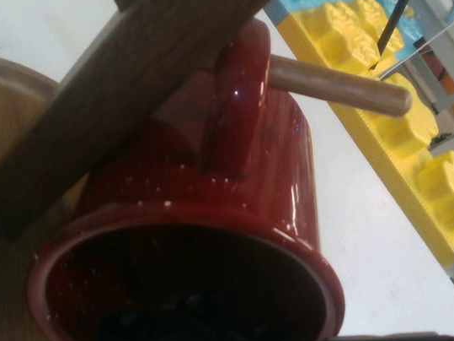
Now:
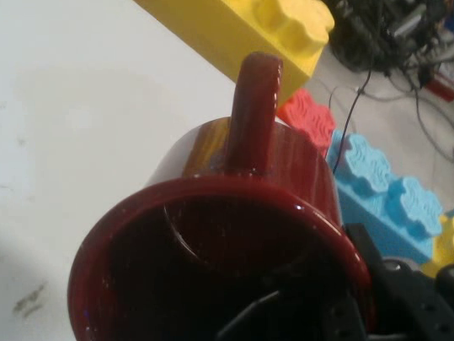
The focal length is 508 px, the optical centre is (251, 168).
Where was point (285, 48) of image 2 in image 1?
[438, 220]
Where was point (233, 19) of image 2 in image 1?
[394, 177]
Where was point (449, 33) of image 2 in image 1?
out of view
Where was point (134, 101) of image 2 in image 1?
[347, 238]
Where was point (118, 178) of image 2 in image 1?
hidden
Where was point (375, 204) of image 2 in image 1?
out of view
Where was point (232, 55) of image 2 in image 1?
hidden
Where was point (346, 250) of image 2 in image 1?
moved
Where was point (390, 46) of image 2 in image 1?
out of view
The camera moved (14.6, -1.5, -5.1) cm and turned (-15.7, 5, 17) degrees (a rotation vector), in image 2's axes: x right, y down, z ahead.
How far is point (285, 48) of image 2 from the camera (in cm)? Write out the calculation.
Match in image 1: (438, 220)
Lens distortion: small
Corrected for the turn = (438, 220) rotated by (15.7, -5, -17) degrees = (380, 31)
Parallax in x = 380 − 285 = 95 px
Pixels from centre = 380 − 251 = 129 px
Depth = (focal length × move right − pixels from centre × move ahead) ÷ parallax = (508 × 14.6 − 129 × (-5.1)) ÷ 95 = (7416.8 − (-657.9)) ÷ 95 = 8074.7 ÷ 95 = 85.0 cm
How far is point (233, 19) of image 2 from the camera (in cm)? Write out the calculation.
Match in image 1: (394, 177)
Lens distortion: small
Corrected for the turn = (394, 177) rotated by (15.7, -5, -17) degrees = (328, 1)
Parallax in x = 328 − 233 = 95 px
Pixels from centre = 328 − 251 = 77 px
Depth = (focal length × move right − pixels from centre × move ahead) ÷ parallax = (508 × 14.6 − 77 × (-5.1)) ÷ 95 = (7416.8 − (-392.7)) ÷ 95 = 7809.5 ÷ 95 = 82.2 cm
